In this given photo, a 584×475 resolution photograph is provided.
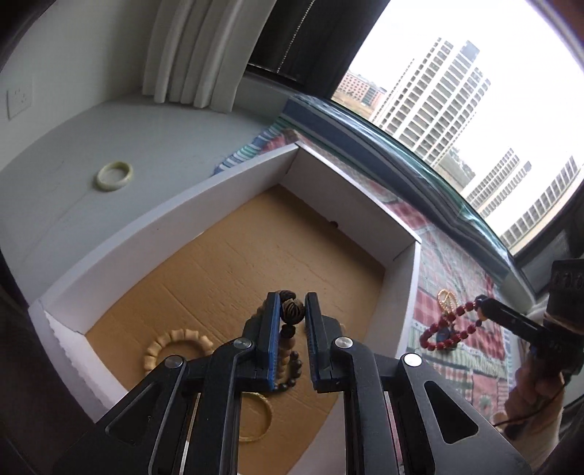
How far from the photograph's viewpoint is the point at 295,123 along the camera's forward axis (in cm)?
63.3

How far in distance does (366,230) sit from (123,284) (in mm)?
413

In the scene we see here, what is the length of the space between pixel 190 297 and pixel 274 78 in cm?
75.8

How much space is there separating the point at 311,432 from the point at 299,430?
0.056ft

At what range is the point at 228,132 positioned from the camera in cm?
53.3

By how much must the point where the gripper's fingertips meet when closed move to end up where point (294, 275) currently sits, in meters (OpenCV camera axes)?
(0.007, 0.016, 0.212)

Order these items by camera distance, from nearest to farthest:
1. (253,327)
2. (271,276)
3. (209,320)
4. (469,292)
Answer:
(253,327) < (209,320) < (271,276) < (469,292)

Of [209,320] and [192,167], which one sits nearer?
[209,320]

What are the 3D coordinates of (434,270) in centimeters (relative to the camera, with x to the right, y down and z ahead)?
(40.0, 8.0, 53.2)

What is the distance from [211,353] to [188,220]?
0.159 metres

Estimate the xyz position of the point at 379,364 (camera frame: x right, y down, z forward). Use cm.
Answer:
(3.4, 4.6, 7.2)

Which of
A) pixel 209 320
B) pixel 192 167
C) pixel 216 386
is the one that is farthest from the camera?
pixel 192 167

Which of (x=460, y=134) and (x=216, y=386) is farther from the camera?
(x=460, y=134)

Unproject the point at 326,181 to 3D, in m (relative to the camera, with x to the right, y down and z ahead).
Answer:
(0.069, -0.114, 0.414)

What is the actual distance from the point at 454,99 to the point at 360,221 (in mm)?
669

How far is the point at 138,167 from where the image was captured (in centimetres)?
35.1

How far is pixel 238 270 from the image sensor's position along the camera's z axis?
0.307m

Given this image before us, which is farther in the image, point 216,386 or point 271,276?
point 271,276

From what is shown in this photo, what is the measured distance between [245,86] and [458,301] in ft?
3.058

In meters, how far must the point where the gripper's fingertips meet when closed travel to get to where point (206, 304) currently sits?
0.171

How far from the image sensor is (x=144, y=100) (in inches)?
19.61

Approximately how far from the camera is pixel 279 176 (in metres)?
0.436

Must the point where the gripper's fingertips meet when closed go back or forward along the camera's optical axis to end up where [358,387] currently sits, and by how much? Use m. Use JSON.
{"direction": "back", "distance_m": 0.075}

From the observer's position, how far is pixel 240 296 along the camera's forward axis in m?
0.286

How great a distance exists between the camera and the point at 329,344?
0.083 m

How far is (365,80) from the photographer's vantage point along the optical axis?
0.609 m

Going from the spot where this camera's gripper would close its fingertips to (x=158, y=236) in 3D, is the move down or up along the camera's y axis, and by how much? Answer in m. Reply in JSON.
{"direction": "up", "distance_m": 0.041}
